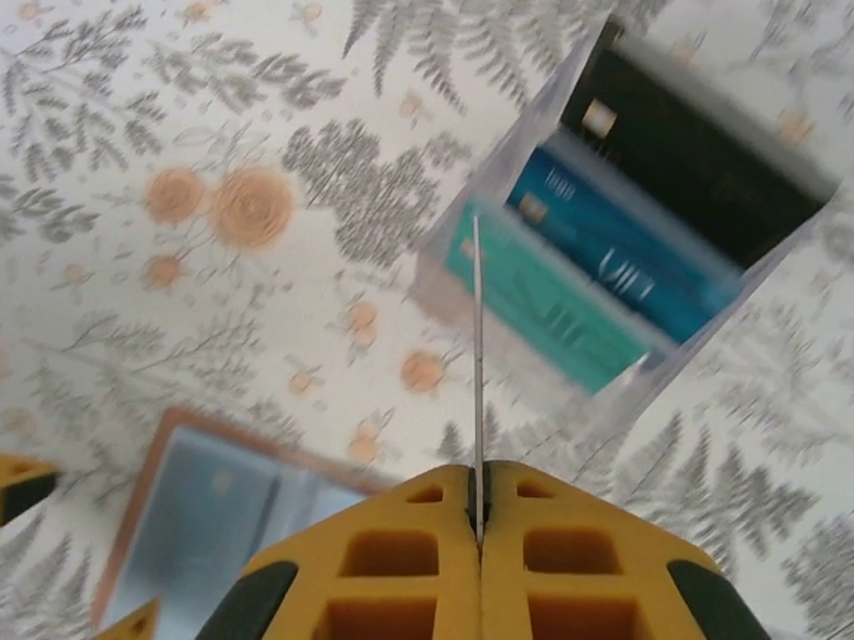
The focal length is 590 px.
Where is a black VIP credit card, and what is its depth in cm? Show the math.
Location: (710, 180)
Edge pixels: (579, 82), (792, 231)
Apparent span = sqrt((792 - 579)^2 + (231 - 82)^2) = 260 px
Actual span ≈ 8.9 cm
Depth = focal length * actual span / apparent span = 590 * 8.9 / 260 = 20.2 cm
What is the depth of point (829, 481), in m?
0.240
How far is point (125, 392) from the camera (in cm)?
28.1
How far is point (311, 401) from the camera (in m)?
0.270
